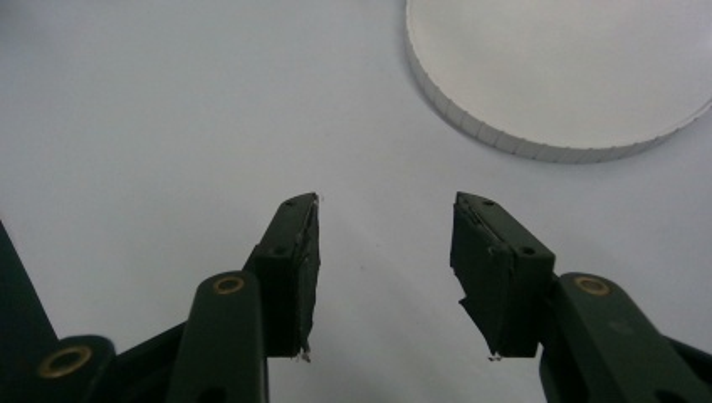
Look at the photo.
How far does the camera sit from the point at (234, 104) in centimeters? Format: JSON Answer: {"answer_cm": 21.6}
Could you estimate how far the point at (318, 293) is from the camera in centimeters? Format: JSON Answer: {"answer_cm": 17.7}
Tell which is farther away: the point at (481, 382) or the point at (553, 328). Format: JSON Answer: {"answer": "point at (481, 382)"}
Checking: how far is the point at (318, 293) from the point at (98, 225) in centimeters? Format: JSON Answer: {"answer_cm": 13.1}
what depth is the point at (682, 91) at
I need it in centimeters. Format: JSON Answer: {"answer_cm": 17.7}
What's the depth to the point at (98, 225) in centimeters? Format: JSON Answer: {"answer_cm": 20.2}
